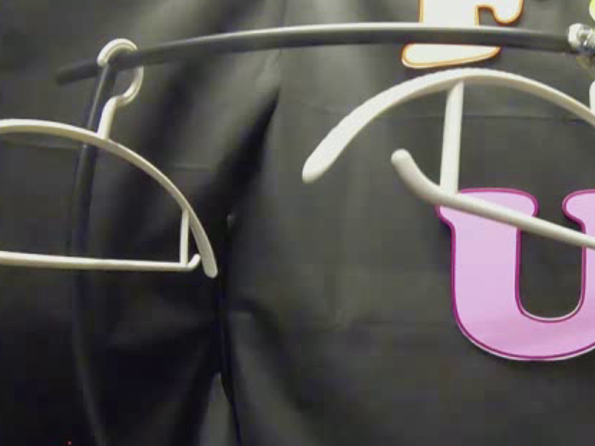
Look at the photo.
Distance from the thin black rail @ column 479, row 38 to the spot at column 389, row 377, in inches? Answer: About 20.1 inches.
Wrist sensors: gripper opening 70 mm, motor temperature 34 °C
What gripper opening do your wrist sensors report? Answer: The reported gripper opening is 70 mm.
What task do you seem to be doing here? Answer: Handling hangers on a rail.
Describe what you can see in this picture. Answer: Two white plastic hangers, one of them hooked on a thin black rail, are in front of a dark cloth backdrop with a pink letter U and part of an orange-edged letter on it.
Range to the spot at column 148, row 407, in inches? Answer: About 21.1 inches.
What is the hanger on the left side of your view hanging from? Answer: It is hooked over the thin black rail.
I'm trying to figure out if the spot at column 178, row 25 or the thin black rail @ column 479, row 38 is closer to the camera. Which? Answer: The thin black rail @ column 479, row 38.
